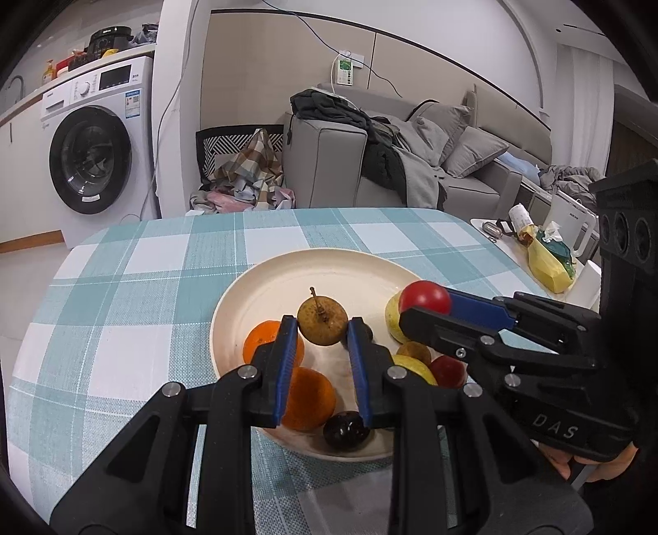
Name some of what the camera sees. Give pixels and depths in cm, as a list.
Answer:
- dark plum [346, 430]: 14.3 cm
- small brown pear [323, 323]: 13.4 cm
- checked bench [123, 313]: 22.3 cm
- cream plate [230, 313]: 22.9 cm

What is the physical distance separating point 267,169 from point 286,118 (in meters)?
0.400

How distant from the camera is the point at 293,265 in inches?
11.81

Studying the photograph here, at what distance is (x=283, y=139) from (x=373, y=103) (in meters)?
0.726

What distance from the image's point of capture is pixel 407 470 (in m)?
0.040

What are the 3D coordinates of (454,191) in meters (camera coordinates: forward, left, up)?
(1.334, -0.792, 0.410)

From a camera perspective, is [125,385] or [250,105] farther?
[250,105]

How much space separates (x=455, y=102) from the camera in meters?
1.818

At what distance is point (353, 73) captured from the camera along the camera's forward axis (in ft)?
4.990

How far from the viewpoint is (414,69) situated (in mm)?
1570

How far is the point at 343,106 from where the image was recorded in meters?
1.050

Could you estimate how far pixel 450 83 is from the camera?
1694 millimetres

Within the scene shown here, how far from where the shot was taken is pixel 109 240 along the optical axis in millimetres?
325

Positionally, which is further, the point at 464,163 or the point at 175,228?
the point at 464,163

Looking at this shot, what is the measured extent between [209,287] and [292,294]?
4.07 inches

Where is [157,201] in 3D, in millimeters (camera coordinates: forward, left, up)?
(1203, 939, 335)

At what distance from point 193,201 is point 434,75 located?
2198mm

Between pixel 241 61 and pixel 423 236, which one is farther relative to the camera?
pixel 241 61
